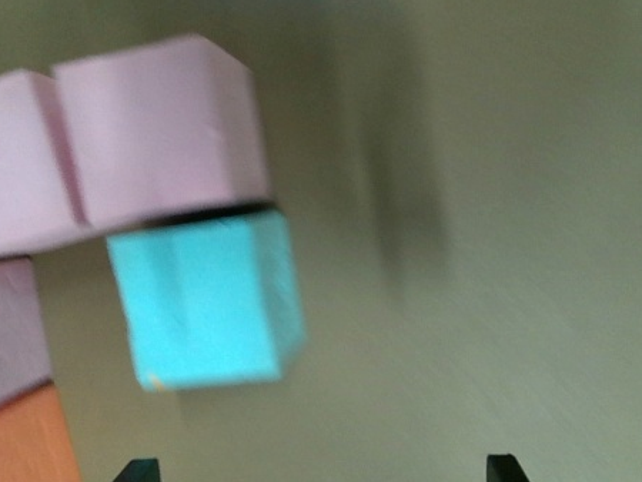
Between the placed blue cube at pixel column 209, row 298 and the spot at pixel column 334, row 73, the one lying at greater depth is the spot at pixel column 334, row 73.
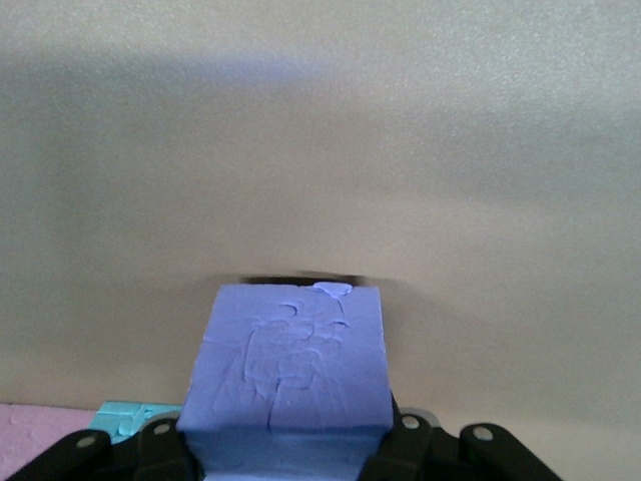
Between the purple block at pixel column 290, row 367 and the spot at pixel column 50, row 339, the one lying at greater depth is the spot at pixel column 50, row 339.
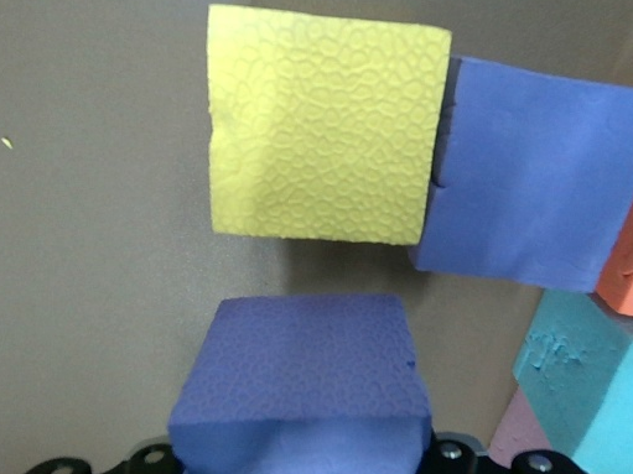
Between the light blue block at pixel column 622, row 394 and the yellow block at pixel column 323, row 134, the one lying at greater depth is the light blue block.
